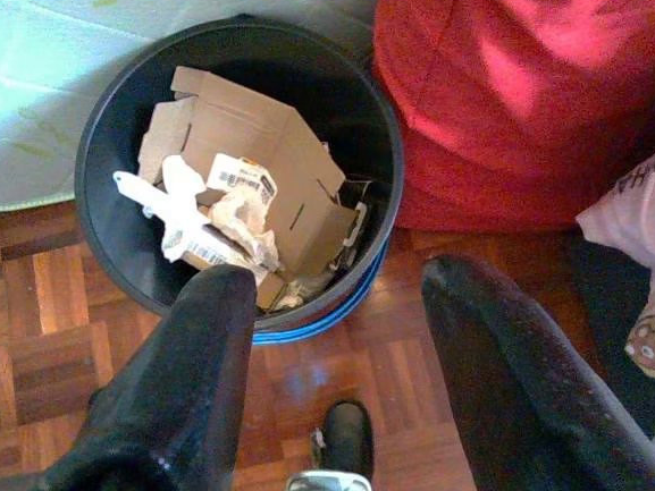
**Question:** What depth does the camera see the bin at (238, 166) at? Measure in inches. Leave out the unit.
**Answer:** 20.7

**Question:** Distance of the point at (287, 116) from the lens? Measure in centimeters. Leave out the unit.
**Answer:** 48.5

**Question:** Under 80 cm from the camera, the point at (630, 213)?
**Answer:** yes

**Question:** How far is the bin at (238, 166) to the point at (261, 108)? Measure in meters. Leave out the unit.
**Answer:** 0.071

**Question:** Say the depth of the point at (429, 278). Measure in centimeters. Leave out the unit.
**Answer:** 9.9

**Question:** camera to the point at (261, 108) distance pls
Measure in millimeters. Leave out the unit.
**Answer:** 496

